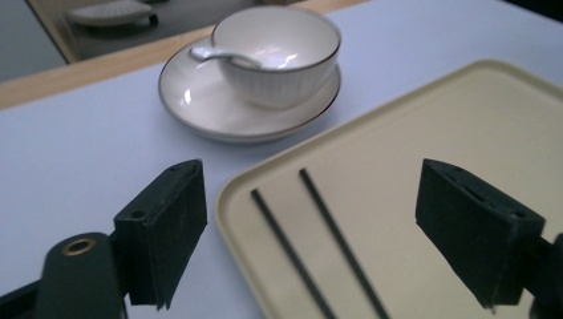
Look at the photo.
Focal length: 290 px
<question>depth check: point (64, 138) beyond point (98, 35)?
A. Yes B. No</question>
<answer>B. No</answer>
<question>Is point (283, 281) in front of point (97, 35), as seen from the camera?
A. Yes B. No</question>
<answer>A. Yes</answer>
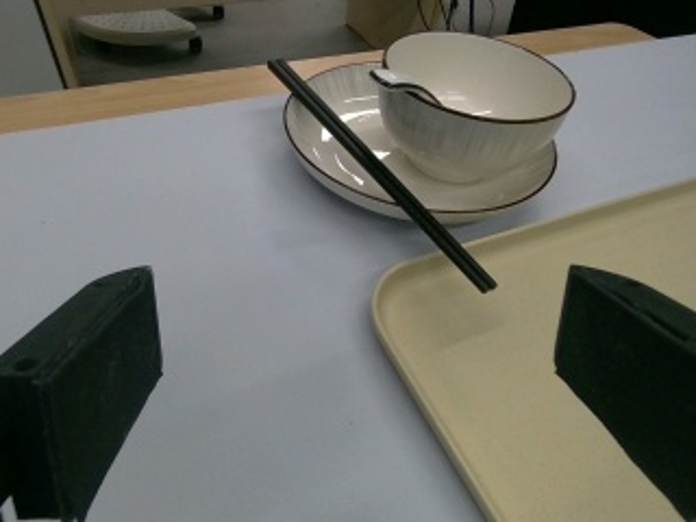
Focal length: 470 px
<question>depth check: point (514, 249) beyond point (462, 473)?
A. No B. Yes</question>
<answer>B. Yes</answer>
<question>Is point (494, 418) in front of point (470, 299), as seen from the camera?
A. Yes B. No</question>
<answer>A. Yes</answer>
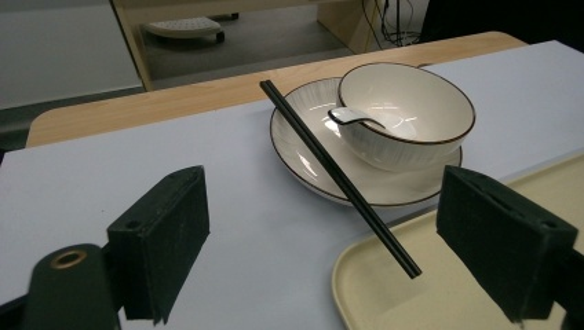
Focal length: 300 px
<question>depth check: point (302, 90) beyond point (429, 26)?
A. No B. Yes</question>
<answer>A. No</answer>
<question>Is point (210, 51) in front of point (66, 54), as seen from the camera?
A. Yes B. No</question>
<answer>B. No</answer>
